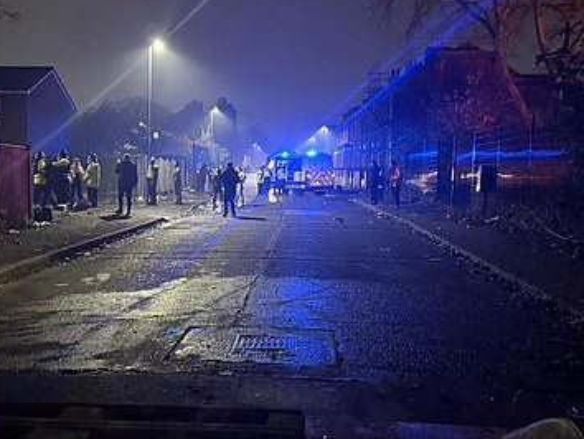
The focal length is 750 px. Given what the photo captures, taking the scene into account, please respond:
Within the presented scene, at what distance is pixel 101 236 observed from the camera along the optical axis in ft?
59.0

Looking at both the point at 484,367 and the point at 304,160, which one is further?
the point at 304,160

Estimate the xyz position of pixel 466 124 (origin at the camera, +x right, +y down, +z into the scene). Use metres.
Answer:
(7.40, -4.04, 32.88)

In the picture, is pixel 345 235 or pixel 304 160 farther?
pixel 304 160

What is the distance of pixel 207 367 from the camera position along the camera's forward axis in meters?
6.31

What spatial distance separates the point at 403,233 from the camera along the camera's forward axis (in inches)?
863

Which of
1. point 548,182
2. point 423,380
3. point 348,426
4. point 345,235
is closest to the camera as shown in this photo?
point 348,426

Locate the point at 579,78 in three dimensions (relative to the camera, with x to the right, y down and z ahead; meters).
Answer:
(5.33, -2.61, 14.48)

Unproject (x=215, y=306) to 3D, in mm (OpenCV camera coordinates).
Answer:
(-971, 1094, 9403)

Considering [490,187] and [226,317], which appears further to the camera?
[490,187]

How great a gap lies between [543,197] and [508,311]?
8888 mm

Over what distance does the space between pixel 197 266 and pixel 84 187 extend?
18605 mm

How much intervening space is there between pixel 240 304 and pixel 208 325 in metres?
1.46

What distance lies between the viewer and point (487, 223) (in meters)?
21.6

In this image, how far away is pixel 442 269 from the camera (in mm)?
13586

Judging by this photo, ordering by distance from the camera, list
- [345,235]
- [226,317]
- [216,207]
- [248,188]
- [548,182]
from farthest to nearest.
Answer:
[248,188]
[216,207]
[345,235]
[548,182]
[226,317]

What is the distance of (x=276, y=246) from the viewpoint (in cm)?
1735

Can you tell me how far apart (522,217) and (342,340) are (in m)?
12.2

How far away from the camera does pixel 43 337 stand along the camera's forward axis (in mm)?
7437

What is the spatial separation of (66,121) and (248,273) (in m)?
52.2

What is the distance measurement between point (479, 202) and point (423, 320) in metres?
15.7

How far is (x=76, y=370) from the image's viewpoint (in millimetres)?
6114

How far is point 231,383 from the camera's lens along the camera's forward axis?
5794mm
